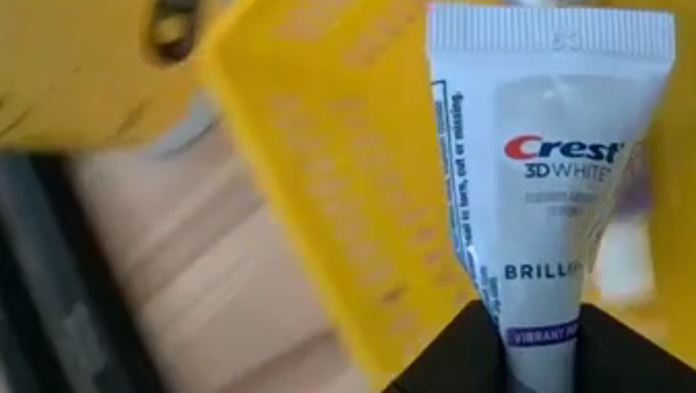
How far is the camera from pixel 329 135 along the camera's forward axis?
0.645 feet

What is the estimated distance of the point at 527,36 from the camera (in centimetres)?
8.8

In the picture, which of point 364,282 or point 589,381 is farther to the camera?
point 364,282

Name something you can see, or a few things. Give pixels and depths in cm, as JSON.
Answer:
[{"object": "white toothpaste tube", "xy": [546, 154], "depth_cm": 8.8}]

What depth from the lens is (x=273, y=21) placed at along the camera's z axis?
0.601 feet

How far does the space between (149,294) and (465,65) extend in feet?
0.725

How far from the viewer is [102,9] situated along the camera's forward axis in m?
0.210

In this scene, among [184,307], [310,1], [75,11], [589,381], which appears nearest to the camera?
[589,381]

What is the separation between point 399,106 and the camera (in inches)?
8.28

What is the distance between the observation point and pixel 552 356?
8.8cm

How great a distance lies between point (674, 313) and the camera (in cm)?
16.3

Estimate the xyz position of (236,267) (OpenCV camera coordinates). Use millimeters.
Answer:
(-39, 26, 256)

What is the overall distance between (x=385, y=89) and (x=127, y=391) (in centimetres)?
15.4

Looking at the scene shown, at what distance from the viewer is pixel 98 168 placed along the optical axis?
0.971 feet

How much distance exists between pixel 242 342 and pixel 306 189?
3.79 inches

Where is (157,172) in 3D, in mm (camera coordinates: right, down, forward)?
(-72, -9, 277)

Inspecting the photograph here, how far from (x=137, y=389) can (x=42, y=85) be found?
12.1cm

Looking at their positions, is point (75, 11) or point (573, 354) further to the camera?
point (75, 11)
